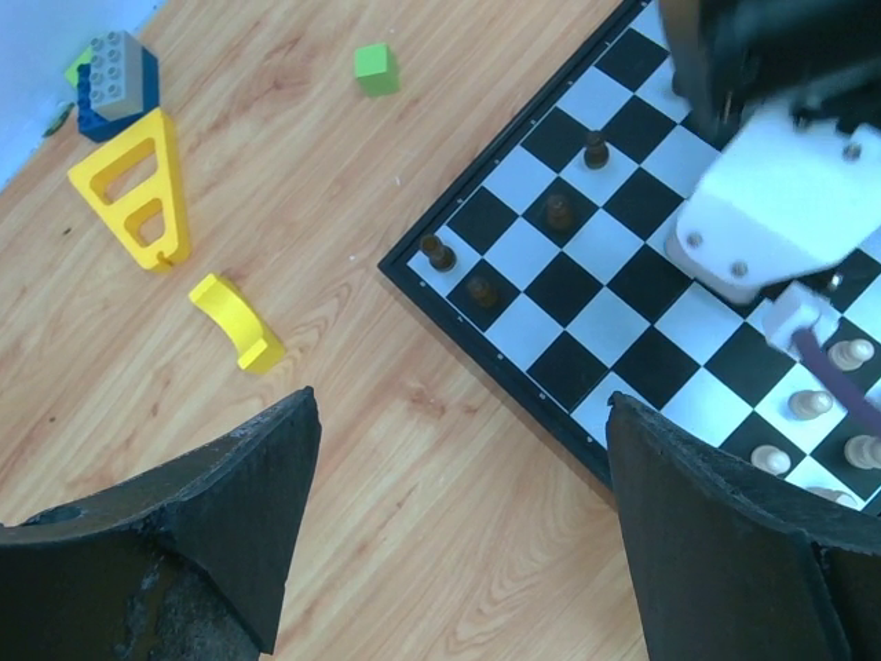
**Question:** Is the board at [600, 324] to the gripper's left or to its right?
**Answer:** right

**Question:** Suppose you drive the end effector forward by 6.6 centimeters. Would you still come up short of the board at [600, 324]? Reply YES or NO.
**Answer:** YES

